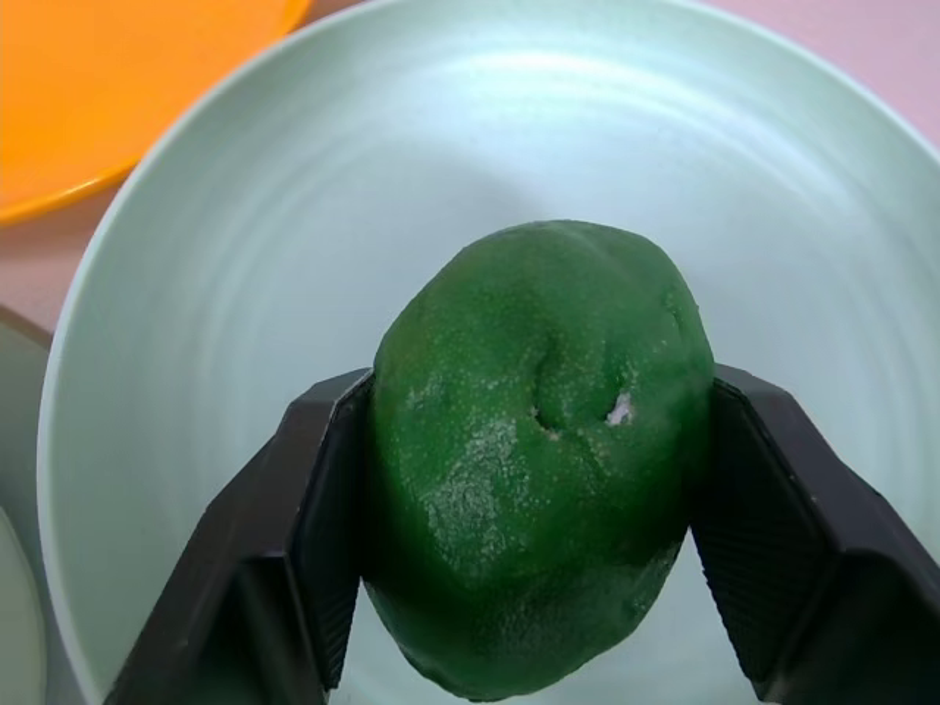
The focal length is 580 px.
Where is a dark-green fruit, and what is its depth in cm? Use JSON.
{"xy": [539, 422], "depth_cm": 6.9}
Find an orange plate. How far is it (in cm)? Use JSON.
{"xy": [119, 87], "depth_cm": 14.8}
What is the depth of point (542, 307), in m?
0.073
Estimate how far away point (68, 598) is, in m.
0.103
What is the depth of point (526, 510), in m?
0.066
